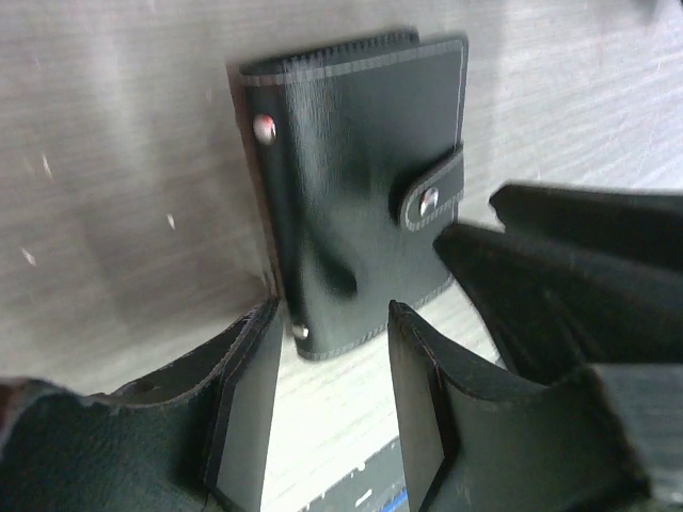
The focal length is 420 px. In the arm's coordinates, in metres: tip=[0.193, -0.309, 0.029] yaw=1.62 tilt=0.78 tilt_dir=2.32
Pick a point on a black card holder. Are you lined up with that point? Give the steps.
Black card holder: pixel (356, 120)
Spot straight below the gripper: (332, 308)
Gap right in the image ~ 0.007 m
Gap up in the image ~ 0.064 m
Image right, in the arm's axes = (cos(yaw), sin(yaw)) = (cos(1.62), sin(1.62)) = (-0.049, 0.999)
Image up, in the arm's axes = (-sin(yaw), cos(yaw)) = (-0.999, -0.049)
Move = gap right * image right + gap up * image up = 0.007 * (-0.049, 0.999) + 0.064 * (-0.999, -0.049) = (-0.064, 0.004) m
Target = tip + move = (0.193, -0.309) + (-0.064, 0.004) = (0.129, -0.305) m
Length of the move = sqrt((-0.064)**2 + 0.004**2) = 0.064 m
Lined up (within 0.02 m)? 0.064 >= 0.02, so no
